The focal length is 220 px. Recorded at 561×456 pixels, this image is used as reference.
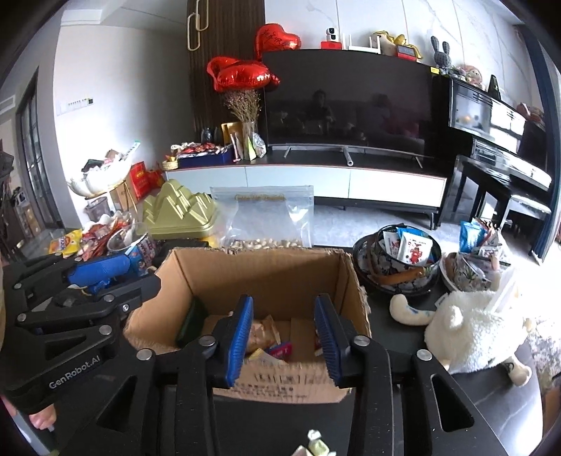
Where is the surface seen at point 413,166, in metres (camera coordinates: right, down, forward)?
(0.858, -0.501, 1.187)

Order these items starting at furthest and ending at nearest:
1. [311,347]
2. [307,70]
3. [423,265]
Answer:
[307,70], [423,265], [311,347]

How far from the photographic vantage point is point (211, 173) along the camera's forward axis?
1.29 meters

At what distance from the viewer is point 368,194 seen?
4.000ft

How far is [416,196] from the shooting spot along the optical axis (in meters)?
1.15

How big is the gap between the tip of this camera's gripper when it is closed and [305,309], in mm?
199

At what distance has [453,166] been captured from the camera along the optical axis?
0.98 meters

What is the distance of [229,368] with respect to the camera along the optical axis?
0.224 feet

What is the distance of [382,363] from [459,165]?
4.878 feet

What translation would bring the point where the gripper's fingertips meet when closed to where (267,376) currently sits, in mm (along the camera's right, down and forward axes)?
(-15, 76, 27)

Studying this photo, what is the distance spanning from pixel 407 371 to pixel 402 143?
1596 millimetres

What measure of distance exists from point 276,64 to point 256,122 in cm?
45.0

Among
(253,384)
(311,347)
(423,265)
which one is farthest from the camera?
(423,265)

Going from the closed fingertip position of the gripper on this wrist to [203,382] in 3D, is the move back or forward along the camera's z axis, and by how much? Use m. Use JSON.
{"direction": "back", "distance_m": 0.074}

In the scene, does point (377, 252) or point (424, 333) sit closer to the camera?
point (424, 333)

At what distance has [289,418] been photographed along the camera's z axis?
0.682 feet

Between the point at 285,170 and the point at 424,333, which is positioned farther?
the point at 285,170

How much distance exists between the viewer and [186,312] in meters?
0.29

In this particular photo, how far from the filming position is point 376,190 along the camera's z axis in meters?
1.19

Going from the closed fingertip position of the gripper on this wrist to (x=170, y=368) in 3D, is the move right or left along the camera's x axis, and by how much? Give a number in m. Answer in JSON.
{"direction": "left", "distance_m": 0.044}

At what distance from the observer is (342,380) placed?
6.5cm

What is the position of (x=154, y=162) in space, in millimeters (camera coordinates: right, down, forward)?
(-1685, -1032, 2322)

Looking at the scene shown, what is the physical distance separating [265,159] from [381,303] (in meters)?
1.20

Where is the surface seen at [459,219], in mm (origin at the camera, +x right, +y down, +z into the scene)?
(1458, -182, 1352)

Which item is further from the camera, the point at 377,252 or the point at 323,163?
the point at 323,163

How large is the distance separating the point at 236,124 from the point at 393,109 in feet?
3.57

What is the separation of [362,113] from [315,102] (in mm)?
325
